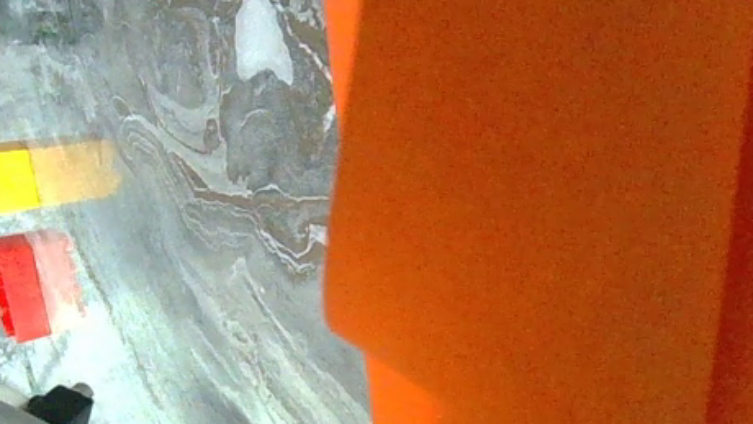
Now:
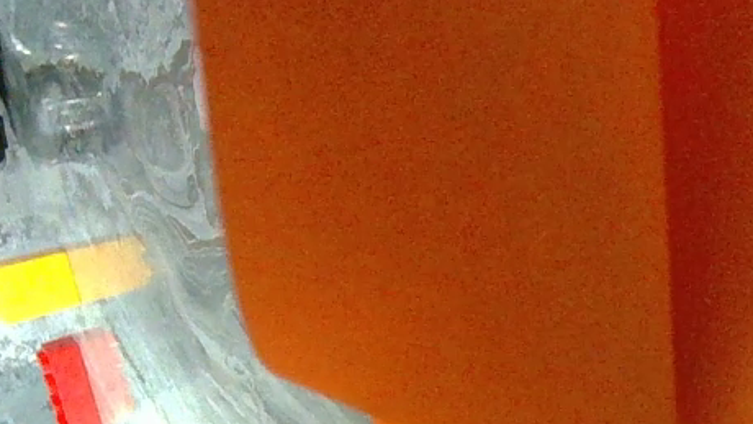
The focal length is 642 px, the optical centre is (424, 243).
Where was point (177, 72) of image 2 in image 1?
[214, 0]
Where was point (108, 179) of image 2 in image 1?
[96, 90]
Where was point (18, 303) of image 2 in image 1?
out of view
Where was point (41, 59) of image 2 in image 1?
out of view
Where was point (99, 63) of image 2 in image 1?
out of view
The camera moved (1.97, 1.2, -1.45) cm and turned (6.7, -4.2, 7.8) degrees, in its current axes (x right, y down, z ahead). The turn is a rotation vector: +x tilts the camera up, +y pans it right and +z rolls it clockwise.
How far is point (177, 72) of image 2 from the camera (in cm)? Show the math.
Match in image 1: (214, 0)
Lens distortion: small
Corrected for the turn = (214, 0) rotated by (-6.7, 4.2, -7.8) degrees = (247, 112)
Parallax in x = 247 − 177 = 70 px
Pixels from centre = 247 − 424 = -177 px
Depth = (focal length × move right − pixels from centre × move ahead) / parallax = (642 × 1.97 − (-177) × (-1.45)) / 70 = (1264.74 − 256.65) / 70 = 1008.09 / 70 = 14.4 cm
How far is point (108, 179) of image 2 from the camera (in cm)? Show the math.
Match in image 1: (96, 90)
Lens distortion: small
Corrected for the turn = (96, 90) rotated by (-6.7, 4.2, -7.8) degrees = (146, 211)
Parallax in x = 146 − 108 = 38 px
Pixels from centre = 146 − 424 = -278 px
Depth = (focal length × move right − pixels from centre × move ahead) / parallax = (642 × 1.97 − (-278) × (-1.45)) / 38 = (1264.74 − 403.1) / 38 = 861.64 / 38 = 22.7 cm
